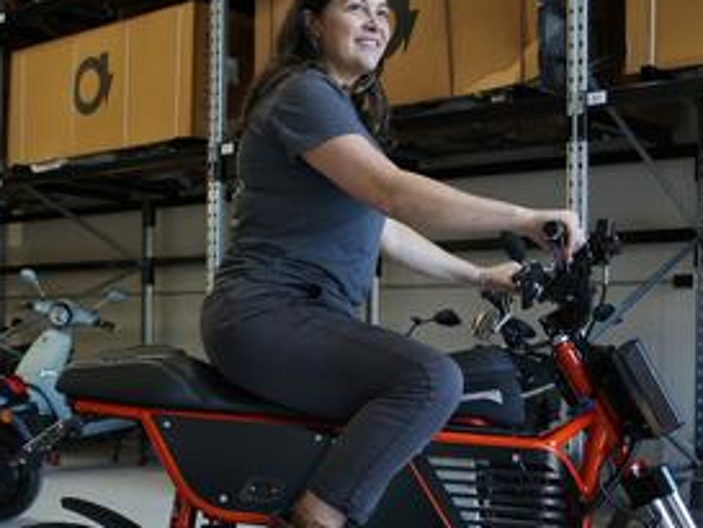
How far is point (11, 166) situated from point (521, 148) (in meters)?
2.53

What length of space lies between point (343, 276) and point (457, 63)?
8.03ft

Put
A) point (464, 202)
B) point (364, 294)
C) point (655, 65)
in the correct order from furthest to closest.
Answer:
point (655, 65), point (364, 294), point (464, 202)

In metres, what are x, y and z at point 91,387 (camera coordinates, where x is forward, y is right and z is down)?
(1.86, -0.42, 0.20)

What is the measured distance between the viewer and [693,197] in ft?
15.3

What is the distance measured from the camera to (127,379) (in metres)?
1.84

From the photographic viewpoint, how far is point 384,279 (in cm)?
565

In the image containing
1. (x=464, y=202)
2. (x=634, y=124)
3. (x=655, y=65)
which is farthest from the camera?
(x=634, y=124)

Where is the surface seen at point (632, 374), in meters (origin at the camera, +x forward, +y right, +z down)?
(1.81, 0.44, 0.17)

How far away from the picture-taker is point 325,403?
1.77m

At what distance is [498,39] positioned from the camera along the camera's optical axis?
4.09 metres

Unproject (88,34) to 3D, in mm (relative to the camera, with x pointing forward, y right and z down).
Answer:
(5395, -1210, -1053)

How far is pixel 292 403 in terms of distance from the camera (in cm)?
178

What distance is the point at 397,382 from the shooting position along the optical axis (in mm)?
1702

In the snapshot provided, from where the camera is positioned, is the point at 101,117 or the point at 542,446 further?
the point at 101,117

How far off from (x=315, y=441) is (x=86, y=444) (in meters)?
5.32

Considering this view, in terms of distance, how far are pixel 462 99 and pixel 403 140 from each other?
623mm

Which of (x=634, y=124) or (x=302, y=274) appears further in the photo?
(x=634, y=124)

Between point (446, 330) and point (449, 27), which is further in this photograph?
point (446, 330)

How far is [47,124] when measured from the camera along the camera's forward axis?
18.4ft

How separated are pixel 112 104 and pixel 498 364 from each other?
12.3 feet

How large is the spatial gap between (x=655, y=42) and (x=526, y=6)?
1.64 feet

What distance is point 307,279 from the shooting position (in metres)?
1.84
